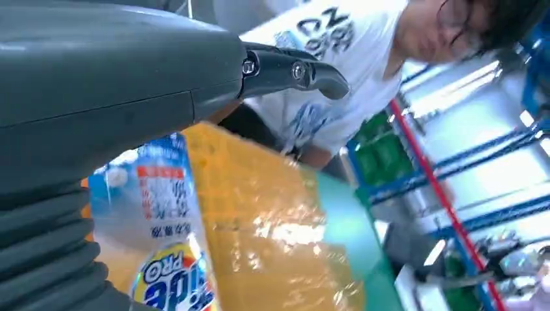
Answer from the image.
- Which one is closer up, the spot at x=257, y=240 or the spot at x=223, y=254?
[A] the spot at x=257, y=240 [B] the spot at x=223, y=254
- [B] the spot at x=223, y=254
- How far from the camera would you say the spot at x=250, y=229 is?
[A] 20 centimeters [B] 13 centimeters [C] 31 centimeters
- [C] 31 centimeters
- How far are the spot at x=250, y=229 and the spot at x=223, y=254 from each other?
[A] 5 centimeters [B] 8 centimeters
- [A] 5 centimeters
